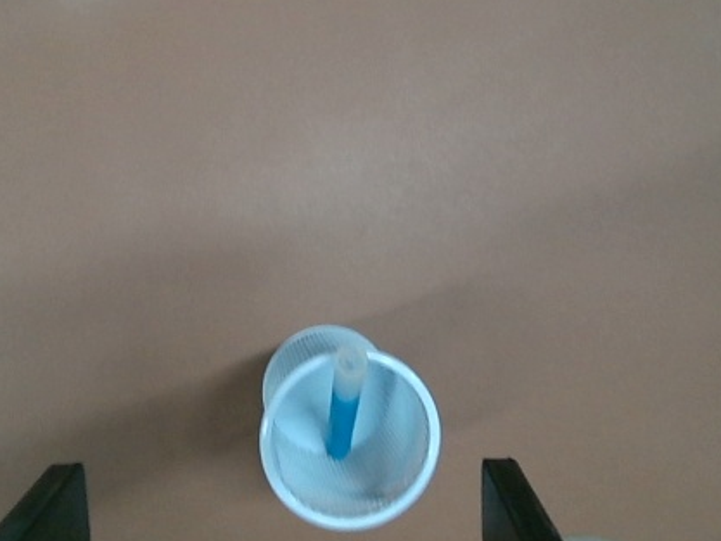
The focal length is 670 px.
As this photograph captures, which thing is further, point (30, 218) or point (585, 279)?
point (585, 279)

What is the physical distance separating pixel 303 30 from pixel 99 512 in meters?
0.330

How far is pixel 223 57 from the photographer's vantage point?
41.4 cm

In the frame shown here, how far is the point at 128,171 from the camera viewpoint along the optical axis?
0.409 m

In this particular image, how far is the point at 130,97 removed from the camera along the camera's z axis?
0.407 meters

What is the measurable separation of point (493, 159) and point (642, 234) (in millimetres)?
115

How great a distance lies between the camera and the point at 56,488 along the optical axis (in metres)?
0.134

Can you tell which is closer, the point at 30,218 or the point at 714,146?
the point at 30,218

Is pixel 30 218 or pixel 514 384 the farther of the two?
pixel 514 384

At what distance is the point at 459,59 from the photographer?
0.436 metres

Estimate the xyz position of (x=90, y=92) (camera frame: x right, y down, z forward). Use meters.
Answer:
(-0.168, -0.111, 0.403)

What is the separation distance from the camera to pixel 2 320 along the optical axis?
0.402m

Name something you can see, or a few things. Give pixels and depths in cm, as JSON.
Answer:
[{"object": "blue marker", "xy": [339, 419], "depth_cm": 37.2}]

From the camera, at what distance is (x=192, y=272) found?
41.8cm

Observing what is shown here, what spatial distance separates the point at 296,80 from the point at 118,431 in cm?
24.8

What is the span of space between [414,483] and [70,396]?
218 millimetres

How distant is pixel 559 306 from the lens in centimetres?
45.4

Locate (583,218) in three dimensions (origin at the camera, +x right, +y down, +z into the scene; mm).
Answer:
(149, -35, 454)
